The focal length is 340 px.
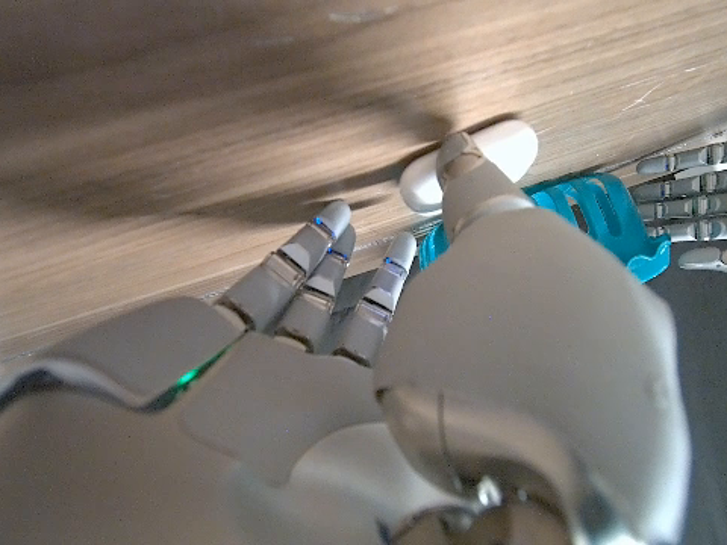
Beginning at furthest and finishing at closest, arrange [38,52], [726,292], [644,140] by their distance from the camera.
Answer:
1. [726,292]
2. [644,140]
3. [38,52]

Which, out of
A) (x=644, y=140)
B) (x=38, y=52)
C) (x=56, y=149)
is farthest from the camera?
(x=644, y=140)

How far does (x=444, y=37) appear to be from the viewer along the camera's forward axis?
0.084 meters

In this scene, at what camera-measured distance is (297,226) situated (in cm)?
19.8

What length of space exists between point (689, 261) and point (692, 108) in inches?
5.39

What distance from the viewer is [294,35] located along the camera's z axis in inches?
2.74

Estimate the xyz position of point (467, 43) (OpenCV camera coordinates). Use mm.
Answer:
(27, -55, 89)

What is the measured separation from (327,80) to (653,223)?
411mm

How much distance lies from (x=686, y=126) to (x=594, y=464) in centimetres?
34.9

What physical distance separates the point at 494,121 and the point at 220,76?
0.363ft

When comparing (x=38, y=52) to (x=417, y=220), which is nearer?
(x=38, y=52)

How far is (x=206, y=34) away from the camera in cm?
6.3

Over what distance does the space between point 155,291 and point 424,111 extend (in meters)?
0.220

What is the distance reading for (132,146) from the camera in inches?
3.38

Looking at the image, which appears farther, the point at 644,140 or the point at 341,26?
the point at 644,140

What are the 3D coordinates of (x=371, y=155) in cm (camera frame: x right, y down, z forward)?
(0.3, -4.3, 13.6)

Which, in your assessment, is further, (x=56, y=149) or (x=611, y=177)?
(x=611, y=177)

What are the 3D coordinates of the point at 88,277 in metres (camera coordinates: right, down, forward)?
(-0.136, 0.003, 0.169)

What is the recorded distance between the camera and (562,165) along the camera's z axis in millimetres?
269

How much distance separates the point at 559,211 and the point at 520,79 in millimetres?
216

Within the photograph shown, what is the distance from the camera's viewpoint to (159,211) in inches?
4.89

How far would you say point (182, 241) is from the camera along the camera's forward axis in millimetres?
162

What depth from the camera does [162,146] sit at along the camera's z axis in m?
0.090
